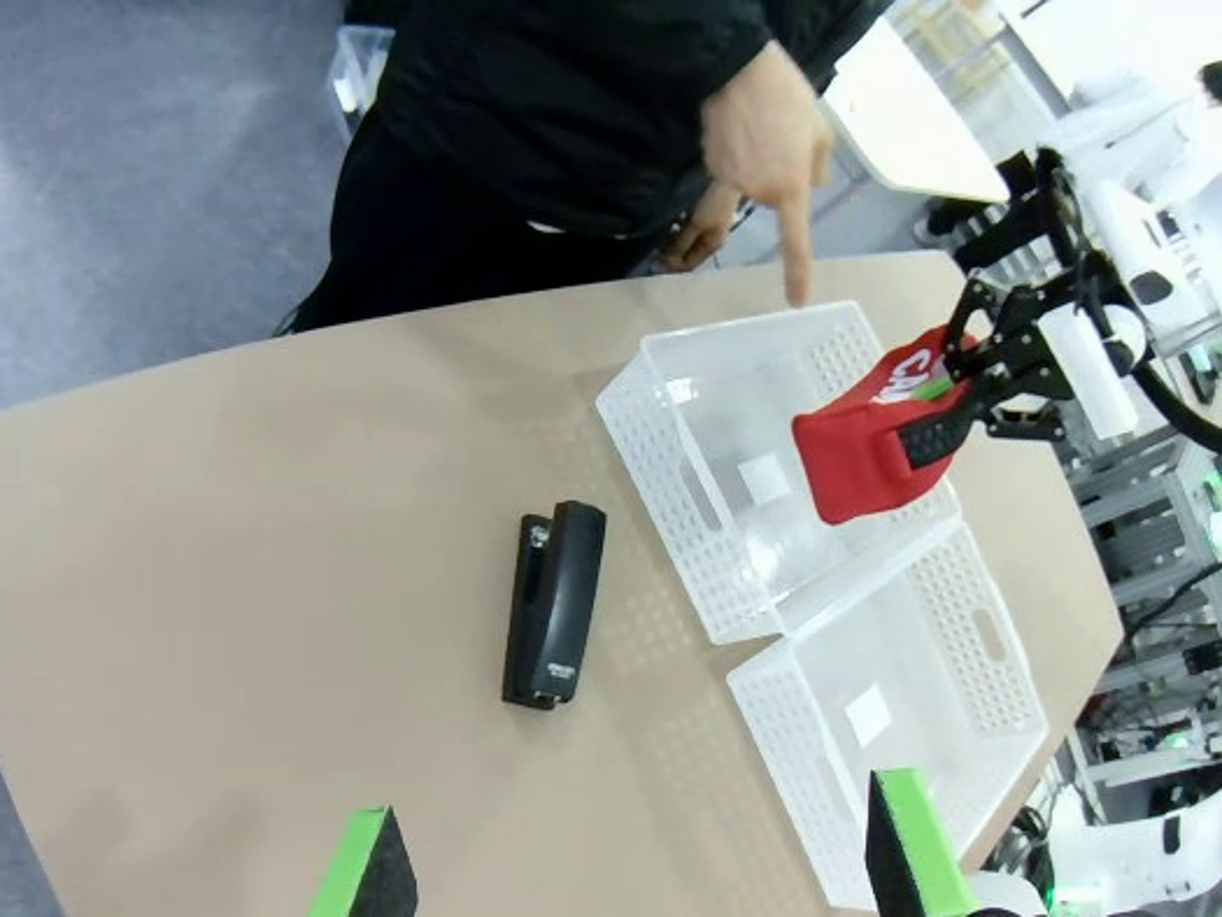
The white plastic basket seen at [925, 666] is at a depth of 27.6 in.
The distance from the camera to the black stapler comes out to 18.5 in.
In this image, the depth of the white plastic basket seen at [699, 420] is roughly 25.0 in.
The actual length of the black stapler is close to 4.6 in.
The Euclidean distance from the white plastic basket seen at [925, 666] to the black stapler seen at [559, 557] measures 16.2 in.
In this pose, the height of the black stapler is 2.1 in.
